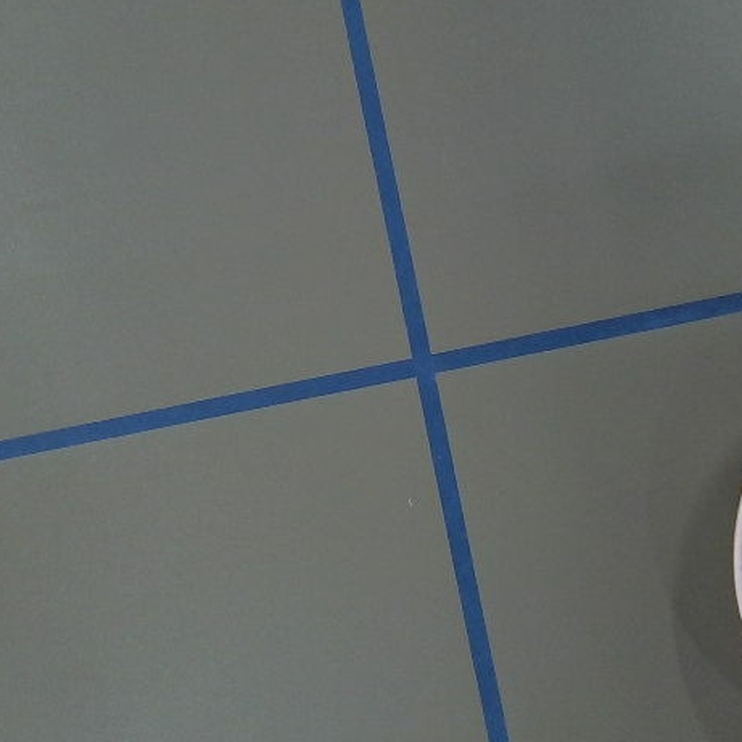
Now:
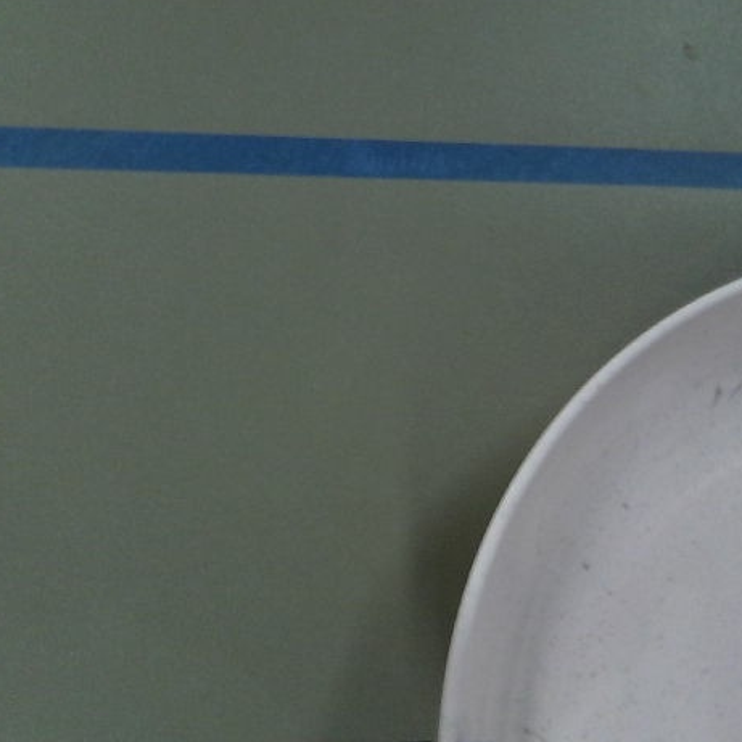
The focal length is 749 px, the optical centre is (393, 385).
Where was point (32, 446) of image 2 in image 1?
[534, 482]
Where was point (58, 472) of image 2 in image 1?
[548, 491]
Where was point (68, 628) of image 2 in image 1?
[568, 557]
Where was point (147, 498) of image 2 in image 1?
[588, 496]
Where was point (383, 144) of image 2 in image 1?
[660, 308]
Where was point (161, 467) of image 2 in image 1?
[592, 481]
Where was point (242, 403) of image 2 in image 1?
[621, 445]
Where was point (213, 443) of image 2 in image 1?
[612, 466]
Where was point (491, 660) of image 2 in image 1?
out of view
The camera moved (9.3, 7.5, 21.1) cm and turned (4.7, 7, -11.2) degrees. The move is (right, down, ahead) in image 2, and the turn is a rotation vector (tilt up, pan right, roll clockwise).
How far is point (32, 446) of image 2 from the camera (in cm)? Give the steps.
In image 1: (534, 482)
Lens distortion: small
Without the rotation = (534, 482) rotated by (-4.7, -7, 11.2) degrees = (415, 560)
Parallax in x = 415 - 32 = 383 px
Pixels from centre = 415 - 393 = 22 px
Depth = (focal length * move right - pixels from centre * move ahead) / parallax = (749 * 9.3 - 22 * 21.1) / 383 = (6965.7 - 464.2) / 383 = 6501.5 / 383 = 17.0 cm
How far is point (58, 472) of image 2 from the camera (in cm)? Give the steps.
In image 1: (548, 491)
Lens distortion: small
Without the rotation = (548, 491) rotated by (-4.7, -7, 11.2) degrees = (427, 571)
Parallax in x = 427 - 58 = 369 px
Pixels from centre = 427 - 393 = 34 px
Depth = (focal length * move right - pixels from centre * move ahead) / parallax = (749 * 9.3 - 34 * 21.1) / 369 = (6965.7 - 717.4) / 369 = 6248.3 / 369 = 16.9 cm
